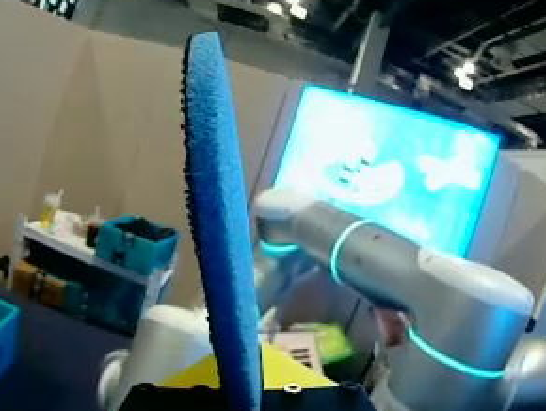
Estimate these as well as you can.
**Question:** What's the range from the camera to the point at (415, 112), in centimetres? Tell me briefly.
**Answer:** The point at (415, 112) is at a depth of 177.7 centimetres.

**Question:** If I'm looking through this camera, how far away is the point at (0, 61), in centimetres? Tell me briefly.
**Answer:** The distance between the lens and the point at (0, 61) is 197.9 centimetres.

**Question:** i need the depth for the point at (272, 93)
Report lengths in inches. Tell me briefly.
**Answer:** The estimated depth of the point at (272, 93) from the camera is 92.4 inches.

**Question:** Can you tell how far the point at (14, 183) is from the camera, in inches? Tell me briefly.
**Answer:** From the viewpoint of this photo, the point at (14, 183) is 92.9 inches away.

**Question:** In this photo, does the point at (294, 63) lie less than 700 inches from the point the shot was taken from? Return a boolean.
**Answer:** True

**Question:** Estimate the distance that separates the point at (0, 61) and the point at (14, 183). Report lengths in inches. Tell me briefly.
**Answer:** Taking depth into account, the point at (0, 61) and the point at (14, 183) are 34.0 inches apart.

